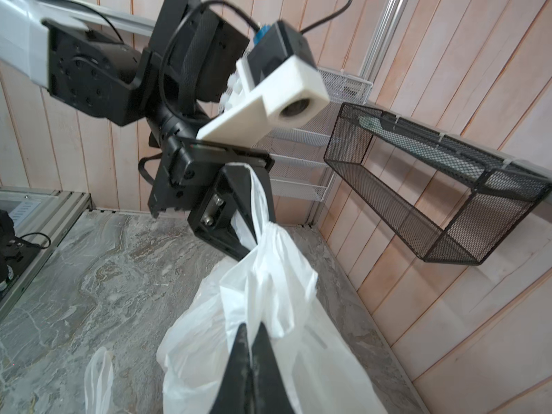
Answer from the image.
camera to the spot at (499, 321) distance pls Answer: 38.9 centimetres
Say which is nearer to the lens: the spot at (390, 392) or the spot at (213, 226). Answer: the spot at (213, 226)
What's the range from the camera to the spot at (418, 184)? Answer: 51.9 centimetres
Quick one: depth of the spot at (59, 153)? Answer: 55.2 centimetres
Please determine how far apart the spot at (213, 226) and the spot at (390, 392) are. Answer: 46.4 centimetres
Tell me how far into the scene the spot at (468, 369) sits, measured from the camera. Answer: 42.0 centimetres
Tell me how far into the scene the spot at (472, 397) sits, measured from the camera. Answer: 41.9 centimetres
